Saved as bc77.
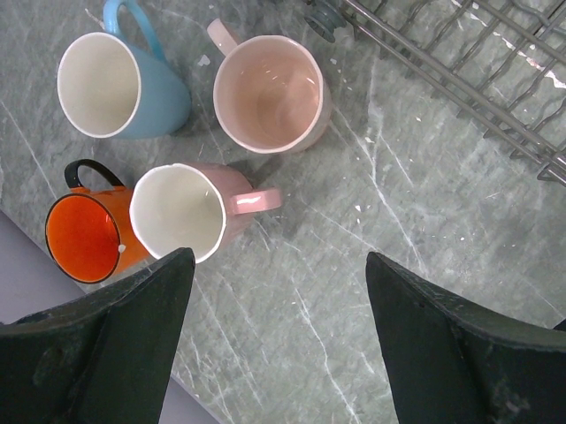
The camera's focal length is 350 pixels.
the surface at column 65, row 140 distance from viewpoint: 420 millimeters.
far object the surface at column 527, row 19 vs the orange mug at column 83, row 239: The orange mug at column 83, row 239.
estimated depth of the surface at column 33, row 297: 438 millimeters.
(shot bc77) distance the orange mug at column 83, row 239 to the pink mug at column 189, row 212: 125 millimeters.
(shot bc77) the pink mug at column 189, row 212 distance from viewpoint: 352 millimeters.
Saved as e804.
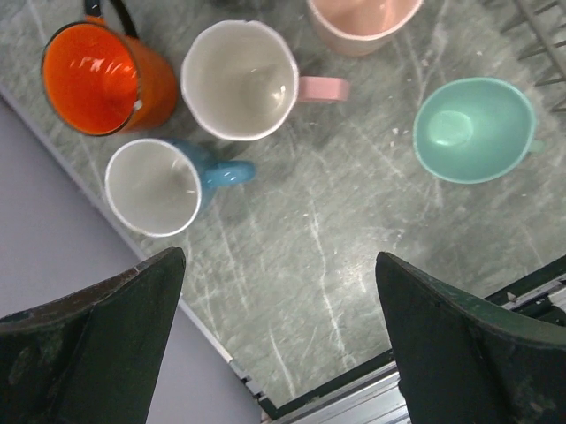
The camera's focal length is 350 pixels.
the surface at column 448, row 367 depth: 88 millimeters.
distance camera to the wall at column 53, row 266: 351 millimeters.
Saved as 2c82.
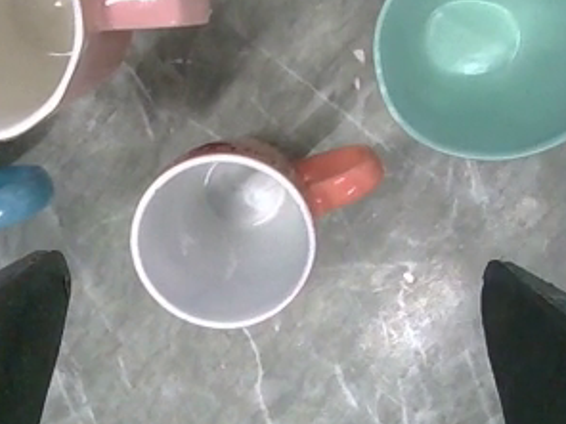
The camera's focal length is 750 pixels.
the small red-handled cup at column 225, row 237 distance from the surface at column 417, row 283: 98 millimeters.
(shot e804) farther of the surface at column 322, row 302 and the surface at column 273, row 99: The surface at column 322, row 302.
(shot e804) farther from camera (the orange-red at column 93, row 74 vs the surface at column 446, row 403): The orange-red at column 93, row 74.
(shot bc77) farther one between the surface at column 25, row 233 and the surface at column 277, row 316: The surface at column 25, row 233.
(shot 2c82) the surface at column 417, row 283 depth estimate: 374 millimeters.
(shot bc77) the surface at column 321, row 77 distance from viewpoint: 253 millimeters.
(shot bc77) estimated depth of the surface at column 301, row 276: 374 millimeters.
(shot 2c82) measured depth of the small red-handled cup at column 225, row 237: 363 millimeters.
